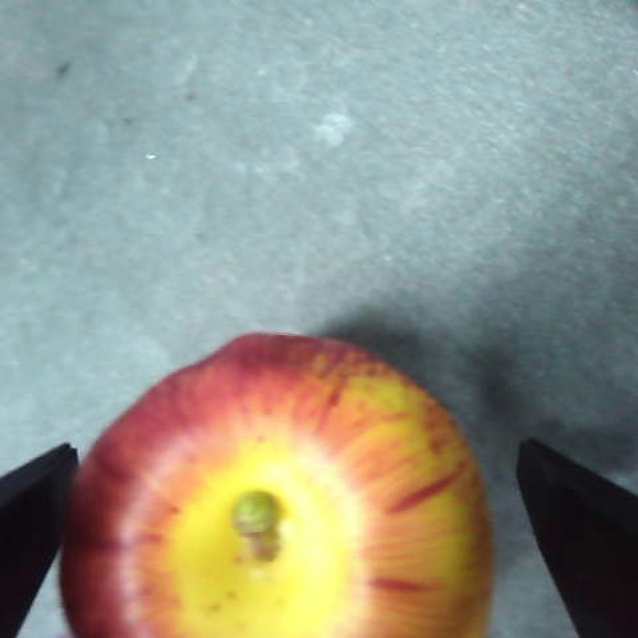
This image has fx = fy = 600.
* **the apple at pixel (x=285, y=492) lateral displacement:** Left: 3 mm
* **the apple at pixel (x=285, y=492) depth from viewpoint:** 86 mm
